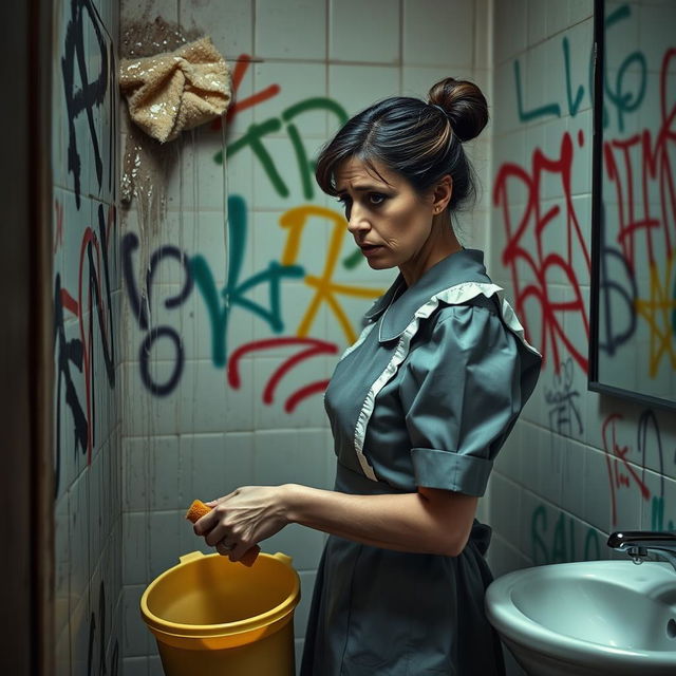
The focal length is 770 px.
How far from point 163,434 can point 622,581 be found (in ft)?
3.70

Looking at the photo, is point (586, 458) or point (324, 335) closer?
point (586, 458)

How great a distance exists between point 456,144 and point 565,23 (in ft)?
1.93

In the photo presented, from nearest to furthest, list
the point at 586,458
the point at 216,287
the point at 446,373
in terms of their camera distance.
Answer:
the point at 446,373
the point at 586,458
the point at 216,287

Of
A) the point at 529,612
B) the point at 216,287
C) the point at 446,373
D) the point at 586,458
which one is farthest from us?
the point at 216,287

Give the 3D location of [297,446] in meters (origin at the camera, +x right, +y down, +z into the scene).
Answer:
(-0.10, 0.28, 1.97)

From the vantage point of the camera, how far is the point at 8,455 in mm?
759

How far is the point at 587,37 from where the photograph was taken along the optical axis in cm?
151

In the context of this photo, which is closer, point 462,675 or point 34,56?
point 34,56

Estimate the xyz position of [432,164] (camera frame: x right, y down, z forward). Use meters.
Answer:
(0.15, -0.27, 1.18)

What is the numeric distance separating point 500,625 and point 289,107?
1.31m

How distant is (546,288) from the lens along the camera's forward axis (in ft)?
5.64

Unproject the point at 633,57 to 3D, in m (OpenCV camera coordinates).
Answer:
(0.52, -0.49, 1.35)

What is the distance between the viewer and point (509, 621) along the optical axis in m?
1.07

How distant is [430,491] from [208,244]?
3.39 ft

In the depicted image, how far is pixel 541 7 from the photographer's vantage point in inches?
67.5

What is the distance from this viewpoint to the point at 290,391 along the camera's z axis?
1.95m

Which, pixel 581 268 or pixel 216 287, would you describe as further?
pixel 216 287

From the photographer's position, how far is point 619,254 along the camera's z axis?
1.40 meters

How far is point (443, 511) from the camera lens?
1073 mm

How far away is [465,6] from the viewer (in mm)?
1956

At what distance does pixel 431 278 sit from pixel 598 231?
43 cm

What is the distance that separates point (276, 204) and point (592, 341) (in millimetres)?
846
